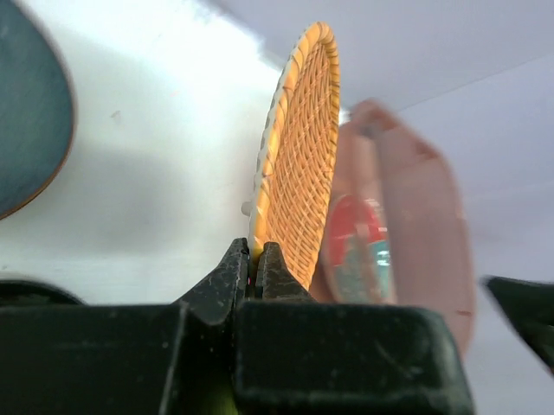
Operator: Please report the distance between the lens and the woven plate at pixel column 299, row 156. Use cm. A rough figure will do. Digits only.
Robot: 18
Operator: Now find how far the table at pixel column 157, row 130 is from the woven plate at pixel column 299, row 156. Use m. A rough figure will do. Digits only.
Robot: 0.24
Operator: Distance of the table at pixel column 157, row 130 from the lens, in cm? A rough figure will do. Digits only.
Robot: 37
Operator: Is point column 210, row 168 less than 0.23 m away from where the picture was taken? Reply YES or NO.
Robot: NO
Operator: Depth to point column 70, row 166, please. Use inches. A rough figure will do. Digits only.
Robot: 12
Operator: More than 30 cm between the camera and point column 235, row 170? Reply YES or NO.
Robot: YES
